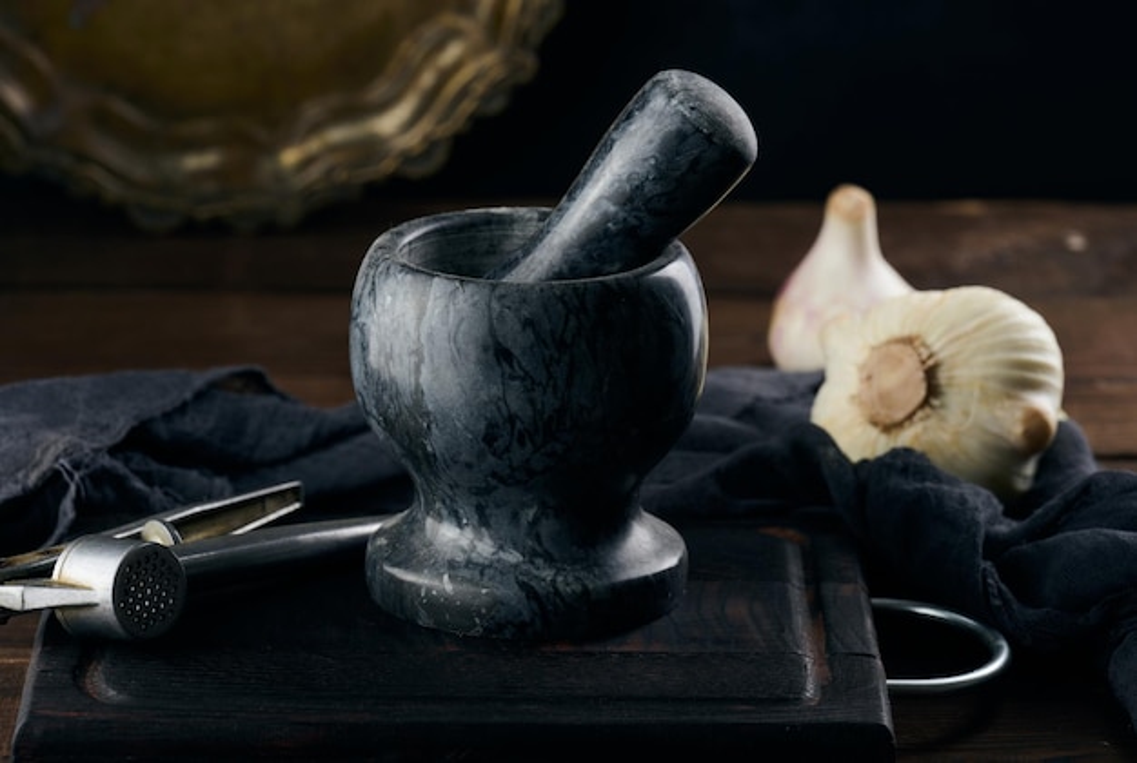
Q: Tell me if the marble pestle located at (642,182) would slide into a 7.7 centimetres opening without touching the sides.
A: yes
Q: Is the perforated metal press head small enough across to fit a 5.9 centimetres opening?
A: yes
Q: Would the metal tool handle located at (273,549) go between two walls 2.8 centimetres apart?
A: yes
